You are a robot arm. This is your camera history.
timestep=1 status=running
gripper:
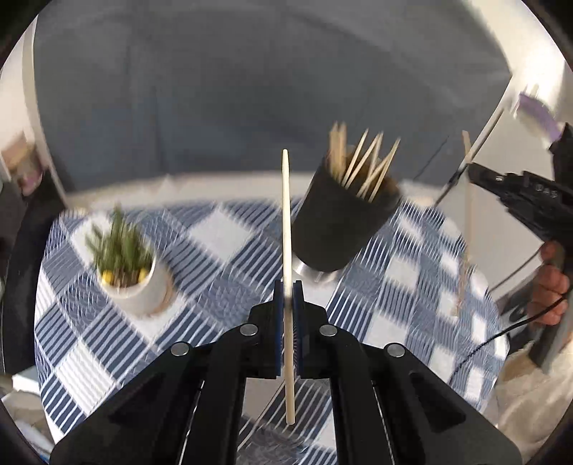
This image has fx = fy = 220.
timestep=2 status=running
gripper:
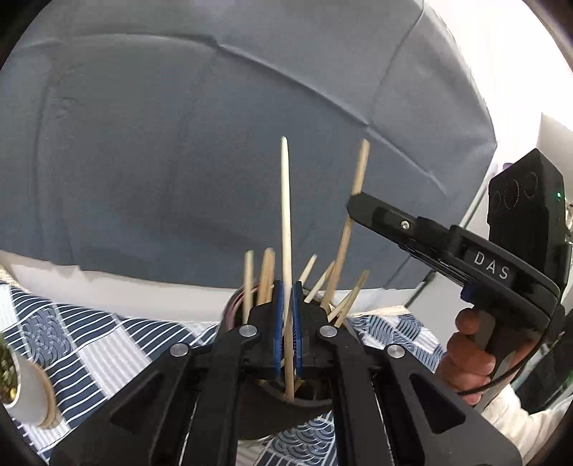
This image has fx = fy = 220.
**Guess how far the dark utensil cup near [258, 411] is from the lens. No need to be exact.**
10 cm

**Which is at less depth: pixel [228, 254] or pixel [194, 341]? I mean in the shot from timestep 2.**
pixel [194, 341]

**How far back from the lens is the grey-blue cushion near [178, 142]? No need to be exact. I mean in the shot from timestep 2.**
19 cm

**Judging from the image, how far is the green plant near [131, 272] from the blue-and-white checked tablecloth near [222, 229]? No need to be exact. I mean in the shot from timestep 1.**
17 cm

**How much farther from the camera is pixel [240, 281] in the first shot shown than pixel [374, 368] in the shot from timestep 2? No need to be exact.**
22 cm

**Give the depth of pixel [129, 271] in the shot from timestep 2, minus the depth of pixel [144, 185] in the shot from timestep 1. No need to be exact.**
-9 cm

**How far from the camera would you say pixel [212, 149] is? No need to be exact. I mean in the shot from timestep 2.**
21 cm

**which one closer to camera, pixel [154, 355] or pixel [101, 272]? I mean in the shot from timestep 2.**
pixel [154, 355]

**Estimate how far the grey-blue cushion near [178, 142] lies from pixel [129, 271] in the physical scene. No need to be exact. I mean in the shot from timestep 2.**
19 cm

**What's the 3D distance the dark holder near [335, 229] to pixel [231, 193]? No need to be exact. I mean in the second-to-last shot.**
24 cm

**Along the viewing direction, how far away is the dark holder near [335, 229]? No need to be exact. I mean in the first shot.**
24 cm

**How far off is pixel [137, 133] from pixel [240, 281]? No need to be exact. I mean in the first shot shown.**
28 cm

